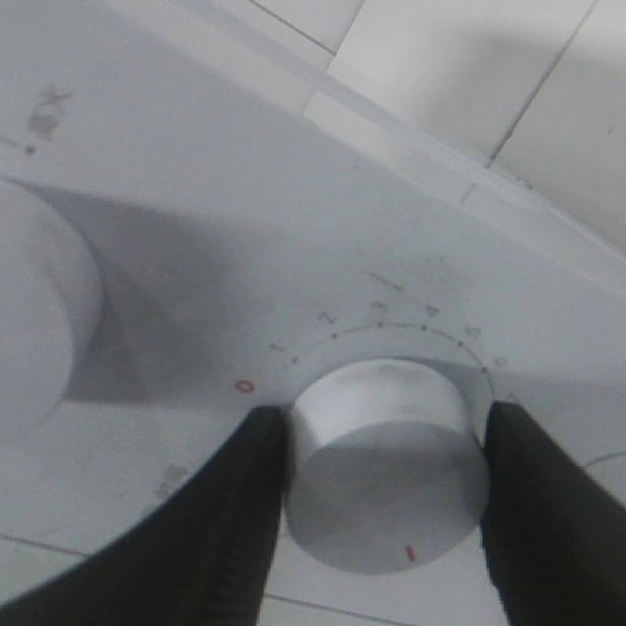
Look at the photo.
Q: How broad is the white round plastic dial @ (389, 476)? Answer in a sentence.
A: I'd estimate 1.3 inches.
